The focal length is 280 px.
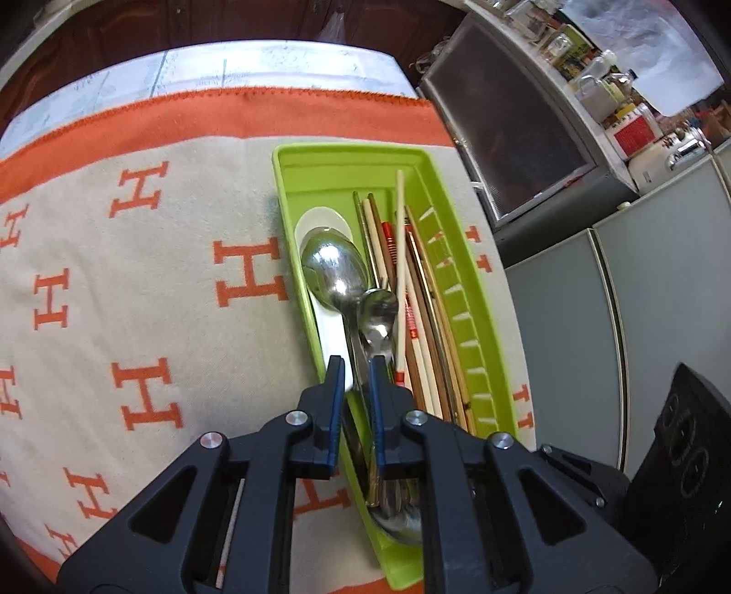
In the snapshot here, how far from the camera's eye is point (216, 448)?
0.062m

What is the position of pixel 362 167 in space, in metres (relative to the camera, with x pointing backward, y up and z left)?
(-0.187, 0.085, -0.003)

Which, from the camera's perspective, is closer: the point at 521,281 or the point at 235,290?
the point at 235,290

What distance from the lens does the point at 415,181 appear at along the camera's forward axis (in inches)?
8.00

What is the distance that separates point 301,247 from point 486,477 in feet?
0.499

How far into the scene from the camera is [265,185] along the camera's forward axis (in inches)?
7.34

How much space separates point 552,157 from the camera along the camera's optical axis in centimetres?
41.4

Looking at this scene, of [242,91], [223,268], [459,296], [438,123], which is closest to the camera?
[223,268]

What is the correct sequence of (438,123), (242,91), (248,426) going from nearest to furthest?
1. (248,426)
2. (242,91)
3. (438,123)

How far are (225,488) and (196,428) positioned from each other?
9.8 cm

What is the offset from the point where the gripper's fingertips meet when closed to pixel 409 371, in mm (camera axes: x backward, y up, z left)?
(-44, -20, -33)

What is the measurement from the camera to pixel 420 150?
0.185 metres

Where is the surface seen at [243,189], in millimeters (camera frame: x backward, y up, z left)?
(-180, 69, 82)

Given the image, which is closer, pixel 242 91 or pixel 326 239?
pixel 326 239

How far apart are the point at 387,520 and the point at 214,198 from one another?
24.4cm

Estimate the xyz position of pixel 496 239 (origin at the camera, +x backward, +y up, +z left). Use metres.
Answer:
(-0.607, 0.114, -0.328)

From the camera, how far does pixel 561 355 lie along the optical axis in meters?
0.455

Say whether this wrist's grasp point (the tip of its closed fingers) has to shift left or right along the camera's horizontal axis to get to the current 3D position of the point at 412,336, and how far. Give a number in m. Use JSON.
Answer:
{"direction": "right", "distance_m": 0.036}

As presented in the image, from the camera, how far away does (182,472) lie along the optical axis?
0.052m

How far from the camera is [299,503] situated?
0.441 feet

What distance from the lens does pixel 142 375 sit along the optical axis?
12.6cm

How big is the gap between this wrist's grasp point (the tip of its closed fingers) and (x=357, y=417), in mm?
51

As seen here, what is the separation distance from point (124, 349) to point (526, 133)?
2.300ft

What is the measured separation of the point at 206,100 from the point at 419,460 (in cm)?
29.6

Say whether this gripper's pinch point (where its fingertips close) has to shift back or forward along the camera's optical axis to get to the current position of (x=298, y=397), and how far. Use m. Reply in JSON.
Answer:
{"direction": "forward", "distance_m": 0.025}

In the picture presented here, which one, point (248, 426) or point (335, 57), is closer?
point (248, 426)

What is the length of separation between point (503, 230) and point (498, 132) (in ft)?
0.768
